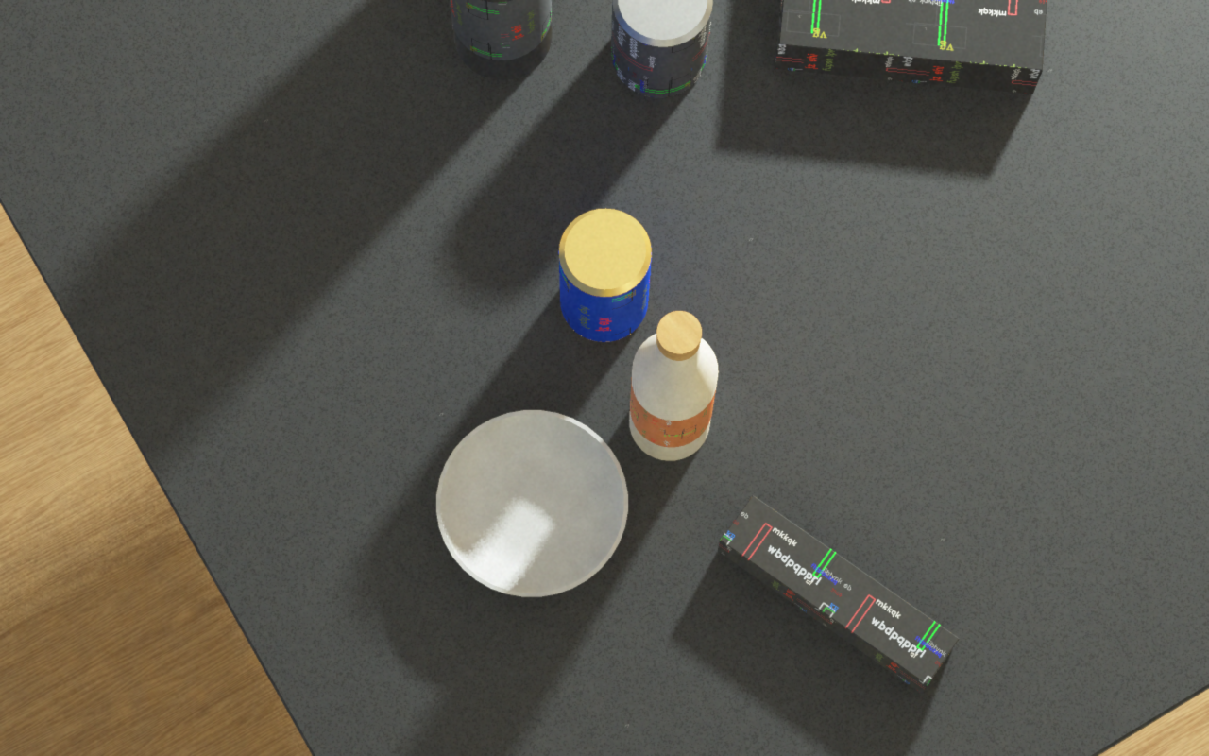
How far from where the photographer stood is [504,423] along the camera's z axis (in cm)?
210.2

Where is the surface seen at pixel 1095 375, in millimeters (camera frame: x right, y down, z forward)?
(367, -2, 2144)

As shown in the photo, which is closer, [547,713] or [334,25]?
[547,713]

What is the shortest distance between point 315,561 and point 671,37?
46.4 cm

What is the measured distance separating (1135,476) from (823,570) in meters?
0.252

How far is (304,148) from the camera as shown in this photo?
2189 mm

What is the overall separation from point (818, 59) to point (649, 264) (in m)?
0.250

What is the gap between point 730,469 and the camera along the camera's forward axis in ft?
6.963

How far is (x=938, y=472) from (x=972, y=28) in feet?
1.107

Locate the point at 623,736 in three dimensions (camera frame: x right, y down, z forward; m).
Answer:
(0.014, 0.259, 2.068)

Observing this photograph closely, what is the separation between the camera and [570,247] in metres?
2.040

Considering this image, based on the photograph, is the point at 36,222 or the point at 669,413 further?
the point at 36,222

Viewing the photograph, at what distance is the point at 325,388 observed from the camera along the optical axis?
2137 mm

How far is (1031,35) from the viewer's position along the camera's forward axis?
2.165 meters

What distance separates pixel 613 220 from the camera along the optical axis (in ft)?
6.712

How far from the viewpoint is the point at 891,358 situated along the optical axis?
7.042 ft

